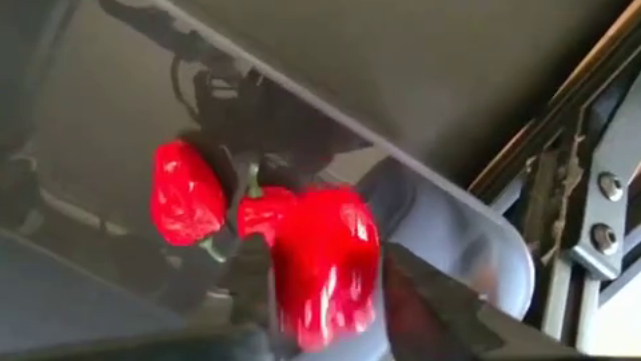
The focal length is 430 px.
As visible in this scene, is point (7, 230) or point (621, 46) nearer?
point (621, 46)

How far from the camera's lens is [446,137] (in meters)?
0.194

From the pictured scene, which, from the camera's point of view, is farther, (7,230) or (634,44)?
(7,230)

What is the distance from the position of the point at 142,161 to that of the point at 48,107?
0.047 metres

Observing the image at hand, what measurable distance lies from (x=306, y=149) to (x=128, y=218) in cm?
9.9

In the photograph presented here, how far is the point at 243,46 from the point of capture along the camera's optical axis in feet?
0.587

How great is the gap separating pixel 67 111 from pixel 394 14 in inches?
5.98

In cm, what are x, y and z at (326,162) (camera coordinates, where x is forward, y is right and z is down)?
(19.8, 0.3, -0.8)

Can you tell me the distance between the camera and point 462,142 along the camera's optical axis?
195 mm

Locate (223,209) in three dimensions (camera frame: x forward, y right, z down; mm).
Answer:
(205, -46, 14)

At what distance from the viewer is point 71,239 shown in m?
0.225

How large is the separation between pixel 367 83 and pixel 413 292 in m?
0.125

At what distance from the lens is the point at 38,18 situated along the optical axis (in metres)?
0.181

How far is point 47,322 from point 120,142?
11.2 cm

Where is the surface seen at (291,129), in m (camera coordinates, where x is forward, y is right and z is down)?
(0.194, -0.013, -0.023)

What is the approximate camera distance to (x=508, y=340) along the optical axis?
61 millimetres

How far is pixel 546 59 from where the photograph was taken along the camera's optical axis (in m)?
0.179

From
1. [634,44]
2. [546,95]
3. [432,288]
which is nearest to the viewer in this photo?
[432,288]

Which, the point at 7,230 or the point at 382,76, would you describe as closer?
the point at 382,76

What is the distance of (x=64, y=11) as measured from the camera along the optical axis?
17.9 cm

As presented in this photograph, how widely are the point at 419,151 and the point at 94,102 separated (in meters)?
0.149

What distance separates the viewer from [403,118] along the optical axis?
192 mm

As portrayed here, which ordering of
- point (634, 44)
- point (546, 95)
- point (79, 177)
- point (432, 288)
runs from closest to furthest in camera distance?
point (432, 288)
point (634, 44)
point (546, 95)
point (79, 177)
